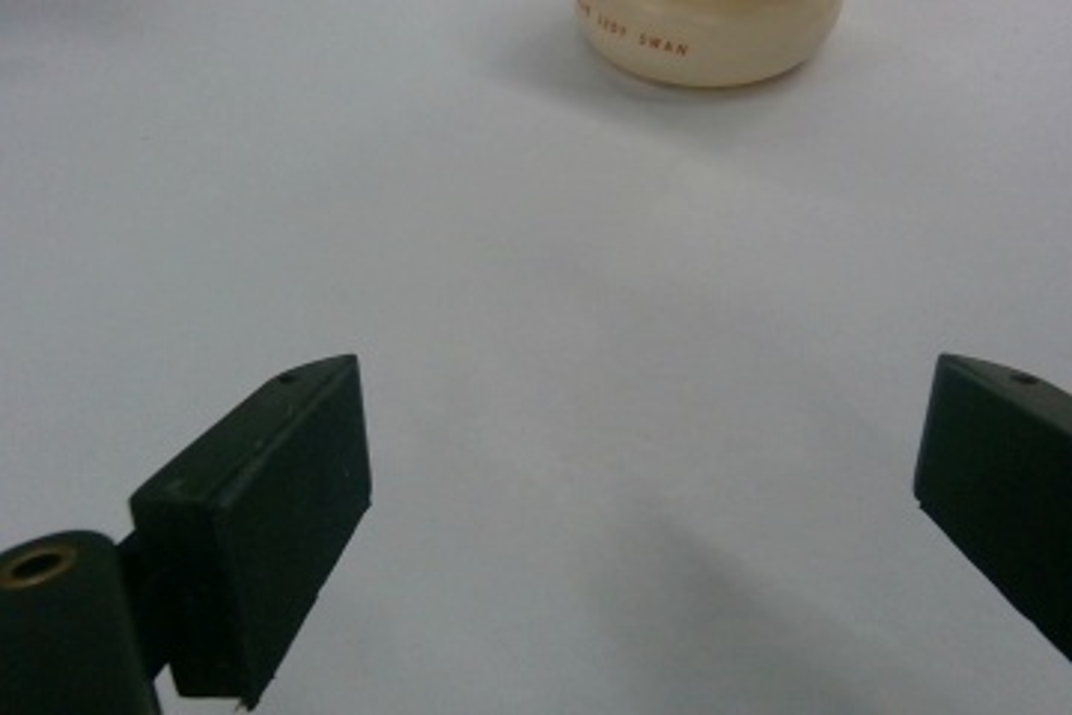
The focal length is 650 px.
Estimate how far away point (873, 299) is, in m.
0.182
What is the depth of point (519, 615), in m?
0.136
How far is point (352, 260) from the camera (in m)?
0.198
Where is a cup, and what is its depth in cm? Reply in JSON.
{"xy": [713, 37], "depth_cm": 22.0}
